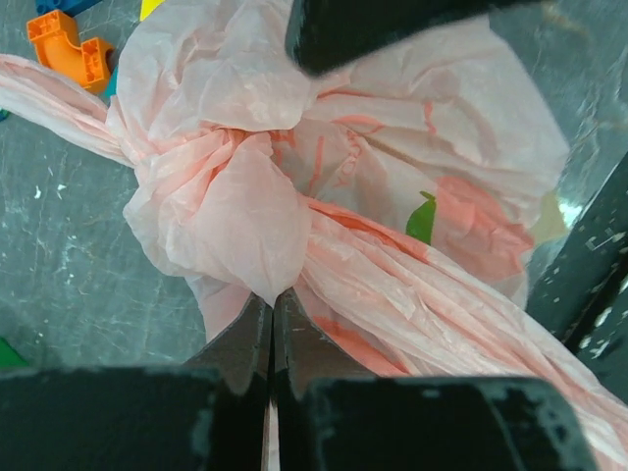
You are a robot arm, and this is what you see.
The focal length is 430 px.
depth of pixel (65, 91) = 16.4 cm
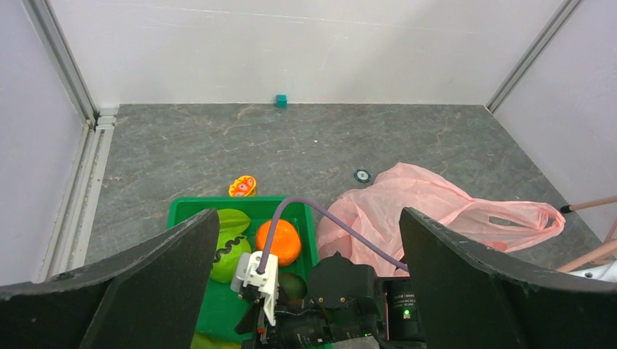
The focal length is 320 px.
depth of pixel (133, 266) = 8.0 cm
